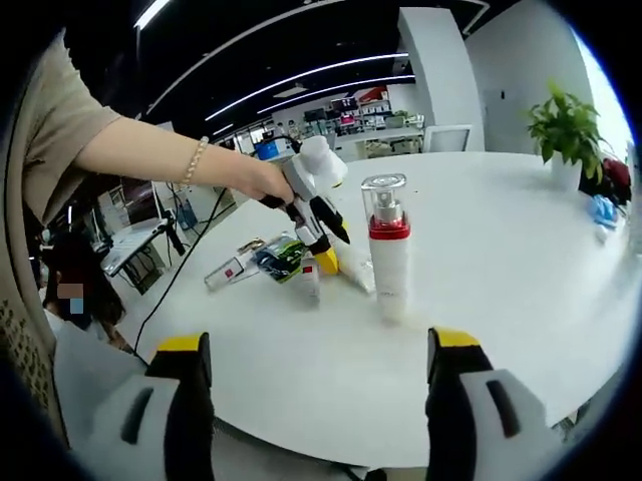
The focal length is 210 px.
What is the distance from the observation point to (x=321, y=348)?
22.5 cm

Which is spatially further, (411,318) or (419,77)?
(419,77)

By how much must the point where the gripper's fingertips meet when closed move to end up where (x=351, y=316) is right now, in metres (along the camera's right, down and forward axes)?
(0.031, 0.042, 0.128)

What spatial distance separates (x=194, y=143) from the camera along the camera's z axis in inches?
8.32

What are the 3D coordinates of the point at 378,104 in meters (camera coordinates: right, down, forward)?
(1.610, -3.636, 4.629)

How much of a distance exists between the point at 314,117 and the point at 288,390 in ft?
18.081

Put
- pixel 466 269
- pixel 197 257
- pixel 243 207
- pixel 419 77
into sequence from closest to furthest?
pixel 466 269 → pixel 197 257 → pixel 243 207 → pixel 419 77

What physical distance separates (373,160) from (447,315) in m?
0.941

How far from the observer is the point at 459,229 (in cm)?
33.7

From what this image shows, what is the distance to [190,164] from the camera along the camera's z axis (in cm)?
21.0

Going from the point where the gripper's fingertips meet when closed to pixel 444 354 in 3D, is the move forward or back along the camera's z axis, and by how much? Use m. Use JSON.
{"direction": "back", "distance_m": 0.056}

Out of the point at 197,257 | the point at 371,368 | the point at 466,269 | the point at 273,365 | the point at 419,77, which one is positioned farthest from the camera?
the point at 419,77

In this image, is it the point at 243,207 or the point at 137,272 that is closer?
the point at 243,207

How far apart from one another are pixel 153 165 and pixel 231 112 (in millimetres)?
5914

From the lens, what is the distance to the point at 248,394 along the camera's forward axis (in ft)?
0.605

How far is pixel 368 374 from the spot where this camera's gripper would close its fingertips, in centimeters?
10.6

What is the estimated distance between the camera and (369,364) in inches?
7.51

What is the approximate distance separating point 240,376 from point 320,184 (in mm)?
269

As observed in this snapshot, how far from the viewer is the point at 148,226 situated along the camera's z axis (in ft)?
1.733

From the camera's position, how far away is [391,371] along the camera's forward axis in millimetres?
176

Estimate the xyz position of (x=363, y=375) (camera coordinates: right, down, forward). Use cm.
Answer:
(4.6, 13.9, 18.1)

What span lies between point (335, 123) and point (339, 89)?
1196 mm

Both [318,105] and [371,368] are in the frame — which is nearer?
[371,368]

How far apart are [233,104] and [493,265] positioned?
5700 mm

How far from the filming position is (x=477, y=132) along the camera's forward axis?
1.804 m

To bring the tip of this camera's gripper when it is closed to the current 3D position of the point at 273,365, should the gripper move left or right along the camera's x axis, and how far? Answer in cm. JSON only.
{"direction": "left", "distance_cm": 6.5}

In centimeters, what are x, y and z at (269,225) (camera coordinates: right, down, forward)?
(-14.0, -4.2, 59.2)
